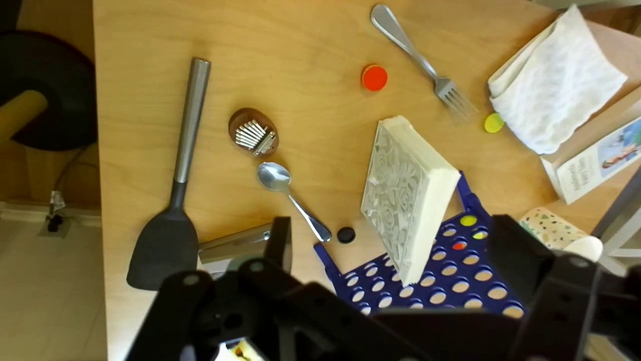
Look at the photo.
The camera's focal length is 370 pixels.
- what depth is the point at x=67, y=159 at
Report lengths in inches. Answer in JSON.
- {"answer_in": 48.6}
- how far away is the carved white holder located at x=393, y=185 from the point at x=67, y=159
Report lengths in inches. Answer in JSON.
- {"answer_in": 47.9}
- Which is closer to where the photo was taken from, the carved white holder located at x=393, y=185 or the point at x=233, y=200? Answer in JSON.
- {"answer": "carved white holder located at x=393, y=185"}
